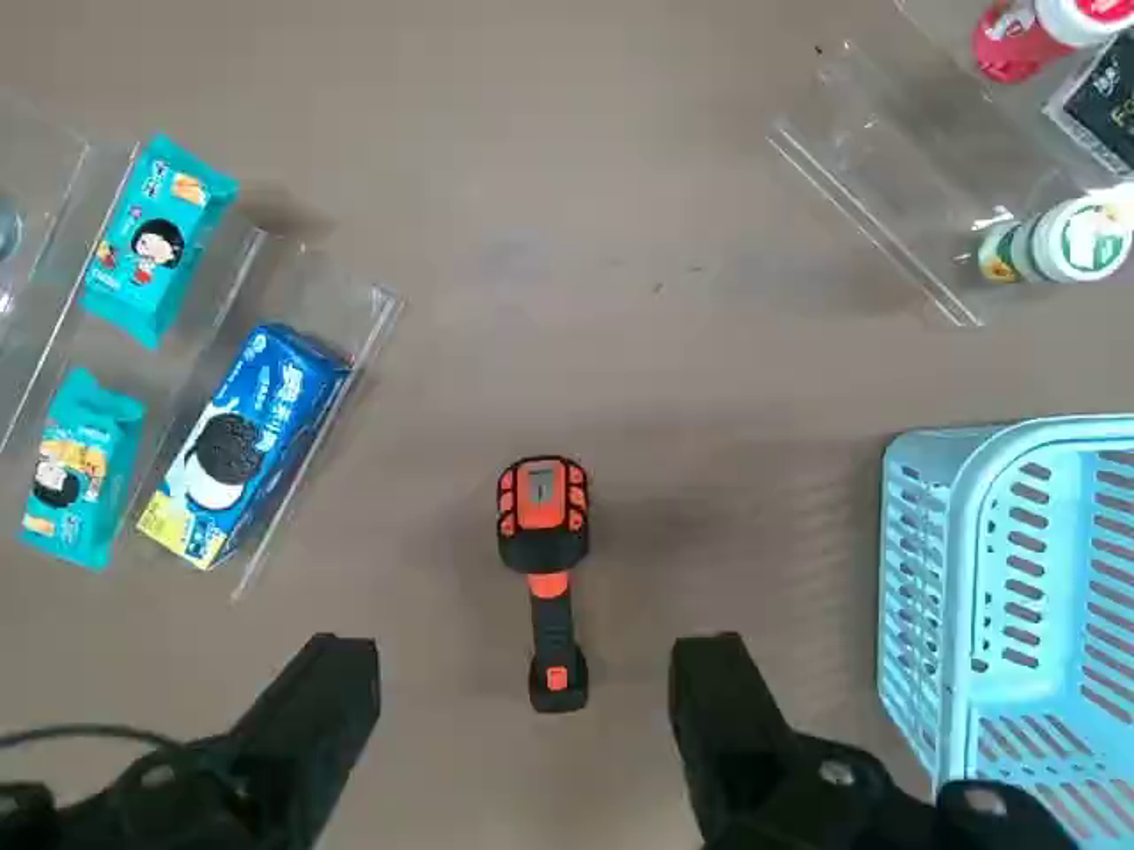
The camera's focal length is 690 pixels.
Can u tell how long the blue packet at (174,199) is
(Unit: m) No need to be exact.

Approximately 0.12 m.

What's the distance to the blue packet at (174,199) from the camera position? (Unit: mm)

Somewhere near 414 mm.

